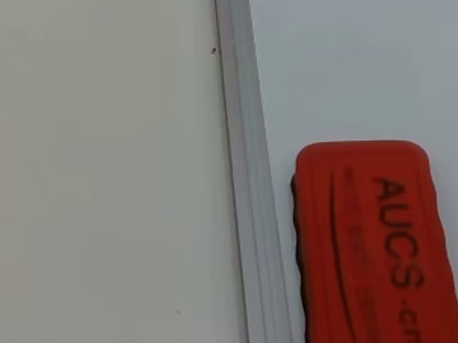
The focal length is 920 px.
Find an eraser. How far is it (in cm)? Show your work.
Pixel: (380, 272)
Edge pixels: (301, 282), (451, 267)
Size in the image = √((451 - 301)² + (282 - 267)²) = 151 px
Physical size ≈ 5.7 cm
Distance from the camera = focal length · physical size / size in the image = 920 · 5.7 / 151 = 34.7 cm
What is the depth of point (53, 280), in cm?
37.0
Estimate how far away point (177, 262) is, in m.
0.37
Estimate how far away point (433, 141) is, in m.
0.41
